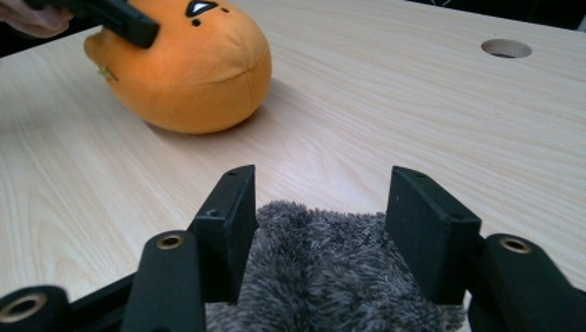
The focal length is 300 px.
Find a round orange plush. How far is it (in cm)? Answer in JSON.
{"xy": [192, 82], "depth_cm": 21.7}
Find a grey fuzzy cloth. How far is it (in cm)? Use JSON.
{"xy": [328, 281], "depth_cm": 12.9}
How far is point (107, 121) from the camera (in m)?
0.305
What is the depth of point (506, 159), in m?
0.219
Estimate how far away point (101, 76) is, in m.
0.380
